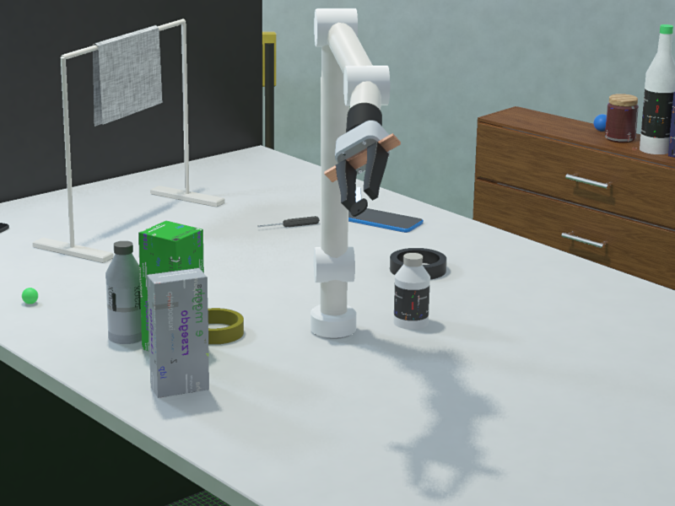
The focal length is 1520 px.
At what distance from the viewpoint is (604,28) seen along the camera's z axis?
5.044m

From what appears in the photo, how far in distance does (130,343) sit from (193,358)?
0.213 meters

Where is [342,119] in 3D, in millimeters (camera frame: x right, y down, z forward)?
(7, -203, 2307)

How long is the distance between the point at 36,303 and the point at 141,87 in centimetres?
51.5

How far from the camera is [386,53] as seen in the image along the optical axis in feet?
16.551

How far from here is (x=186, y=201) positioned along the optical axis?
119.59 inches

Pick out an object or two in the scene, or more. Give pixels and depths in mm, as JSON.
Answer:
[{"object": "ball", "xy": [29, 295], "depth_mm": 2502}, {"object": "bottle", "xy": [123, 296], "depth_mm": 2341}]

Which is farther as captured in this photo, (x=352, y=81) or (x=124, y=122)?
(x=124, y=122)

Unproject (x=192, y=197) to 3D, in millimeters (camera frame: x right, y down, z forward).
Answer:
(-288, -110, 3025)

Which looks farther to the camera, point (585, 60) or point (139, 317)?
point (585, 60)

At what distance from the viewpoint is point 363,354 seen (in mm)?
2344

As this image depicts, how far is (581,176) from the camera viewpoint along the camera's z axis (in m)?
3.705

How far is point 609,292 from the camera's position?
2.604m

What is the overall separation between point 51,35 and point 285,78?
83.07 inches

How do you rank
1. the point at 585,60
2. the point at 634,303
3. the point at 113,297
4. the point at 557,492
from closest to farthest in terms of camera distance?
the point at 557,492 → the point at 113,297 → the point at 634,303 → the point at 585,60

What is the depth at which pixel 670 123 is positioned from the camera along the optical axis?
358.7 centimetres

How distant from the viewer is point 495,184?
3.900 meters

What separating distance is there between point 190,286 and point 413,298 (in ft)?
1.401
